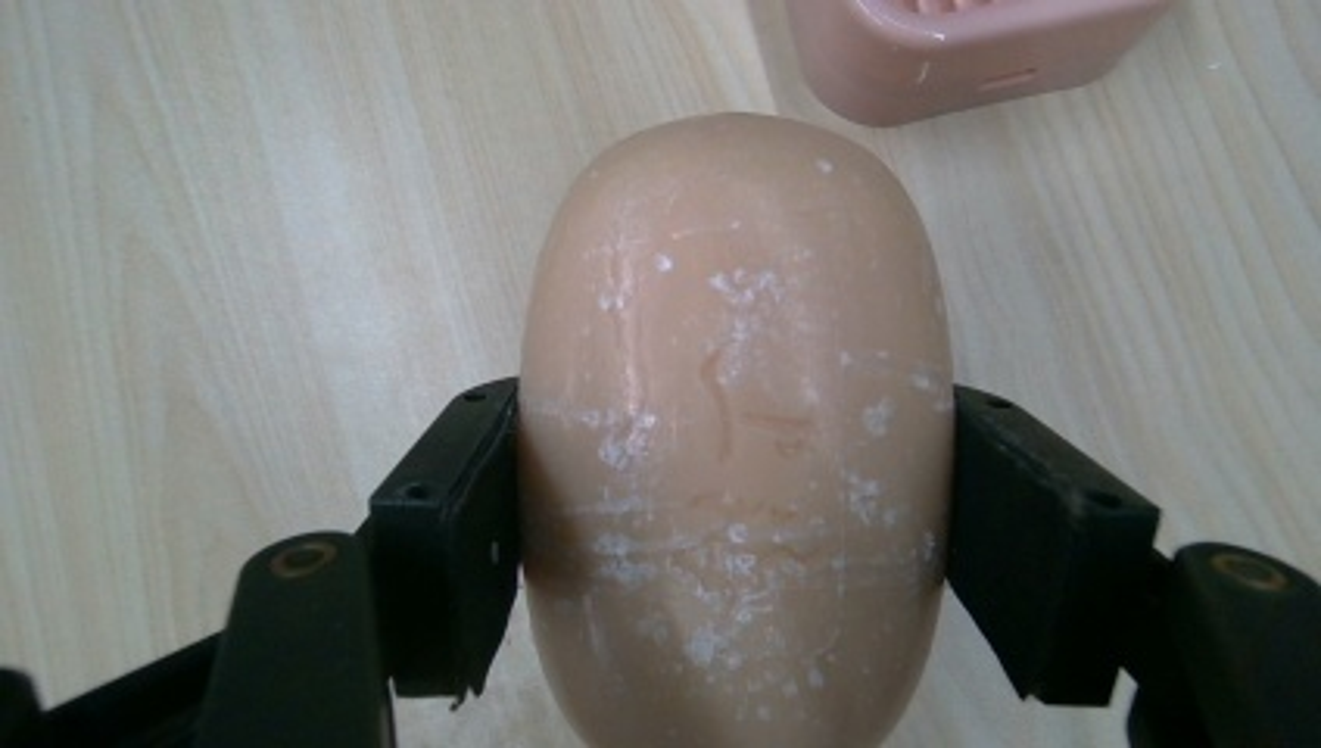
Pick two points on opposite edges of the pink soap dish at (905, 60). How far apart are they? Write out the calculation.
Physical size ≈ 7.6 cm
Edges: (802, 62), (1113, 62)
Apparent size = 1113 − 802 = 311 px
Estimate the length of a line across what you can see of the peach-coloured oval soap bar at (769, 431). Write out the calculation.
Physical size ≈ 5.1 cm
Edges: (521, 431), (951, 431)
Apparent size = 951 − 521 = 430 px
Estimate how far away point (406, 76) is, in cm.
17.7
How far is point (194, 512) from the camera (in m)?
0.166
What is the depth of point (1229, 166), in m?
0.170
